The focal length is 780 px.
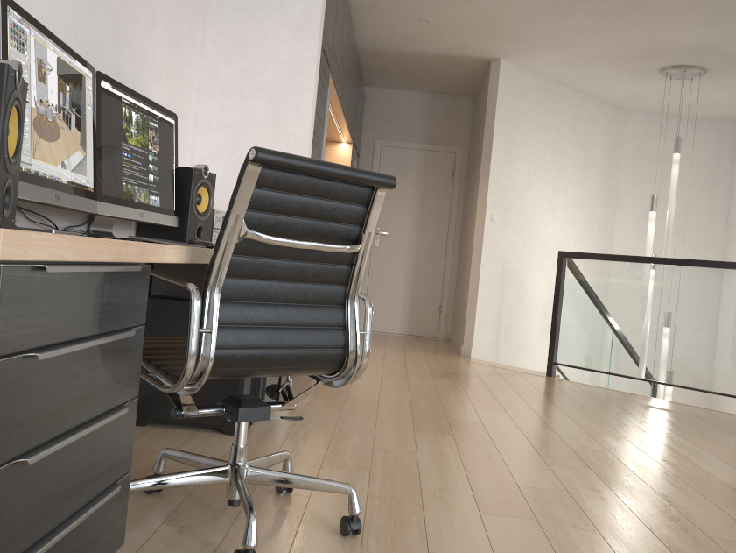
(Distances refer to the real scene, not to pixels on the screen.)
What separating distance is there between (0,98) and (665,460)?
3065 mm

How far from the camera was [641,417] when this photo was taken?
460cm

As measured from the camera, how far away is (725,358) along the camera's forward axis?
17.0 feet

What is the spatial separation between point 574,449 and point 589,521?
1084 mm

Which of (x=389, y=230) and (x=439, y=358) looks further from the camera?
(x=389, y=230)

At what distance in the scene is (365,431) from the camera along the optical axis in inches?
138

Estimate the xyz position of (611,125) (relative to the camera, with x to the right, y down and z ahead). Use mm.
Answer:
(2614, -1617, 8284)

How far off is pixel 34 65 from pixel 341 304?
39.3 inches

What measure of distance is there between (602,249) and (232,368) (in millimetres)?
7053

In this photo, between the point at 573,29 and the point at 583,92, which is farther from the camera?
the point at 583,92

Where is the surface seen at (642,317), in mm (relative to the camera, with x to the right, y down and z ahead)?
(2000, 299, 5620)

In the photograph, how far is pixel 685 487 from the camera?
3.02 meters

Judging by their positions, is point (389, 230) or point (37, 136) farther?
point (389, 230)

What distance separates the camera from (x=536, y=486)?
9.29ft

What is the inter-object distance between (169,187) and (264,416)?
1329mm

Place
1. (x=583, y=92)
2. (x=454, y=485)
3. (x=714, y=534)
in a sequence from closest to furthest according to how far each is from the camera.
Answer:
(x=714, y=534) → (x=454, y=485) → (x=583, y=92)

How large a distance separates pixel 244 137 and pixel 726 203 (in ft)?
20.9

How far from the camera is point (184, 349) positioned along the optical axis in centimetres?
219

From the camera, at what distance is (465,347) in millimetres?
7014

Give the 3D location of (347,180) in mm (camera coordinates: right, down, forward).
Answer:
(-51, -244, 1964)

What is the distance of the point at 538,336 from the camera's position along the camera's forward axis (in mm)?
7660

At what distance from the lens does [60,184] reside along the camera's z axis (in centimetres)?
215

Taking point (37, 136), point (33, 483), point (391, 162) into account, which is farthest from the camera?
point (391, 162)
